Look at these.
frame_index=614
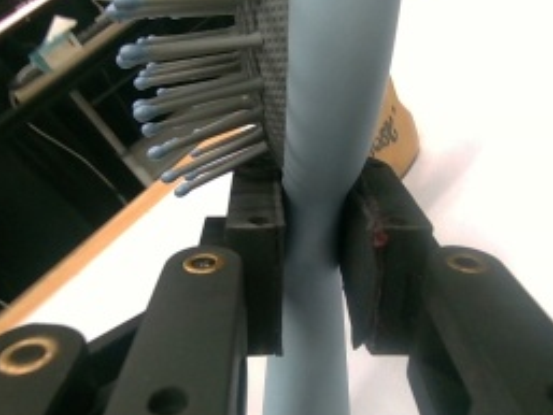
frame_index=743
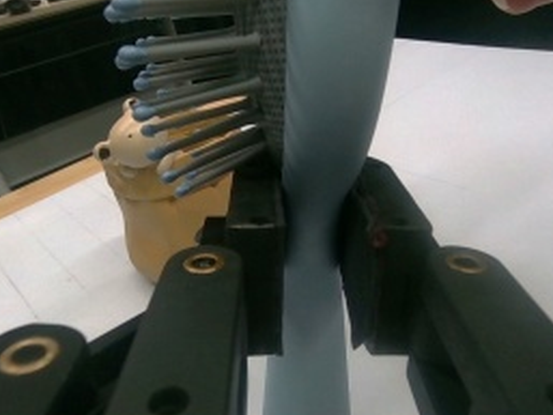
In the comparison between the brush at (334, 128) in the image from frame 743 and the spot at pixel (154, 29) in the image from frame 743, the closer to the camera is the brush at (334, 128) in the image from frame 743.
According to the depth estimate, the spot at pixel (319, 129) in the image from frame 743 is nine centimetres from the camera.
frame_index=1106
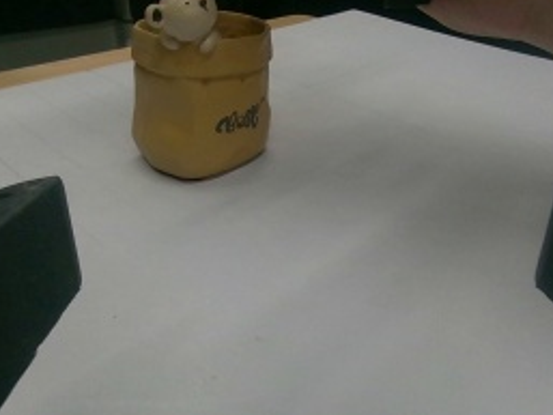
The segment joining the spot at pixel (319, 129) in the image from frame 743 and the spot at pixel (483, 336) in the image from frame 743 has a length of five centimetres.
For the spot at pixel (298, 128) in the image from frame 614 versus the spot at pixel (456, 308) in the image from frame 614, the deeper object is the spot at pixel (298, 128) in the image from frame 614.
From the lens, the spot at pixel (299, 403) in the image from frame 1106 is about sixteen centimetres away.
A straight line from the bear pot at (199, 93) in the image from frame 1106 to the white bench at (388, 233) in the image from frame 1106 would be twelve centimetres long.
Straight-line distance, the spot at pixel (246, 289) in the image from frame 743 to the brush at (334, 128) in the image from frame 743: three centimetres.
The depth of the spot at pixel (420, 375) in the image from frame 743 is eight centimetres.
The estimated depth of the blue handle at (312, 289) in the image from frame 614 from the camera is ten centimetres.
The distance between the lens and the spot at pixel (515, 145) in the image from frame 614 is twenty-four centimetres.
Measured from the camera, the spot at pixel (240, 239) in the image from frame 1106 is twenty-three centimetres away.
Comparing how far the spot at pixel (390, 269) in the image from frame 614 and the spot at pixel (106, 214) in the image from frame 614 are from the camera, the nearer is the spot at pixel (390, 269) in the image from frame 614.
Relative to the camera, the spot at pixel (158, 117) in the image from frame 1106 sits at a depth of twenty-six centimetres.
